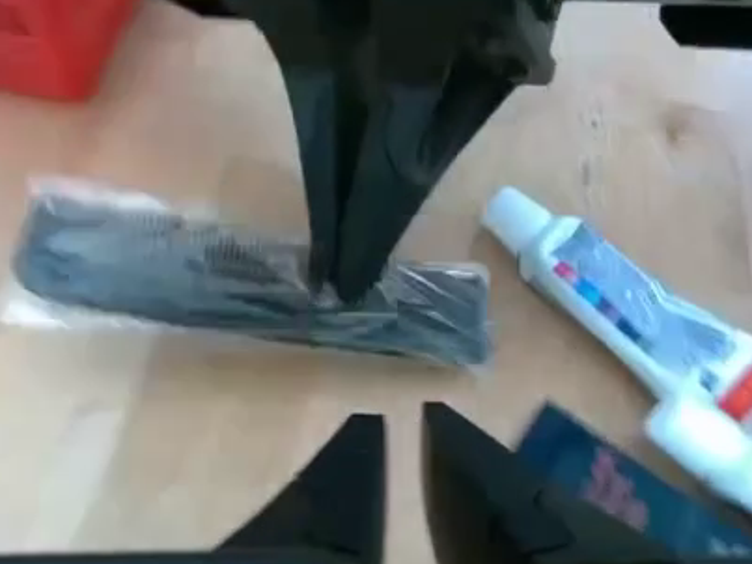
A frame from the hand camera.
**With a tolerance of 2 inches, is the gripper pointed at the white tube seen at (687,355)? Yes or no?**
no

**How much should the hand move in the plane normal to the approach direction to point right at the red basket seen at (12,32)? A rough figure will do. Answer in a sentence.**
To line the gripper up with the red basket seen at (12,32) in its own frame, it should move 5 inches left and 3 inches up.

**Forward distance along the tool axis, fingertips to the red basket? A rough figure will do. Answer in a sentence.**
The gripper's remaining advance to be level with the red basket is 4 inches.

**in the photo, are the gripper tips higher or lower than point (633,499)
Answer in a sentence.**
In the photo, the gripper tips appear higher than point (633,499).

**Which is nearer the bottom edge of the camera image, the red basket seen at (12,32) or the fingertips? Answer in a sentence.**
The fingertips are closer to the bottom edge than the red basket seen at (12,32).

